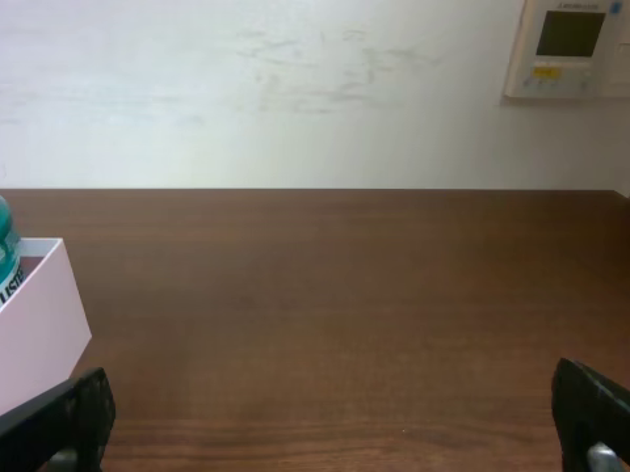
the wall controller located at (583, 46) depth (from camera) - 0.546m
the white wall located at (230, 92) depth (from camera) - 0.555m
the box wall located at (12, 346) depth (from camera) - 0.244m
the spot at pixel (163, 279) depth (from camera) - 0.420m
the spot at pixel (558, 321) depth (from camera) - 0.388m
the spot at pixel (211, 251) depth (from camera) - 0.471m
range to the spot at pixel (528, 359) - 0.344m
